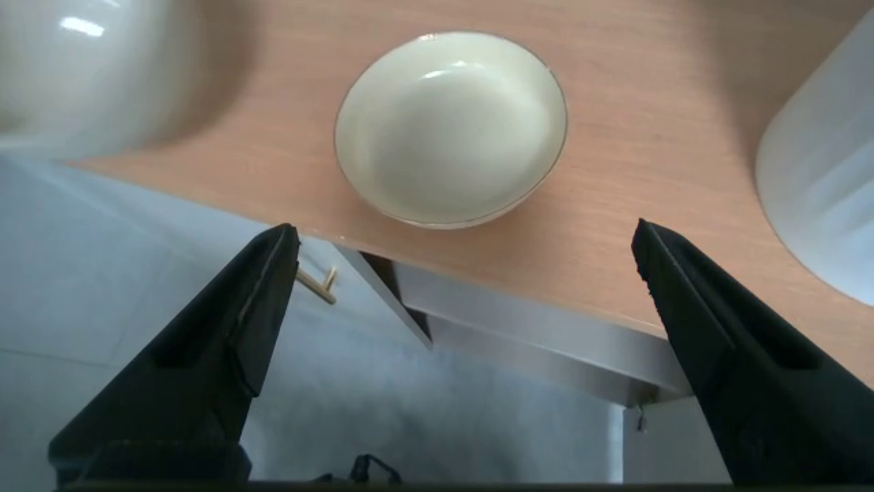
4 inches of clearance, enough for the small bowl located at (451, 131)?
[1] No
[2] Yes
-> 1
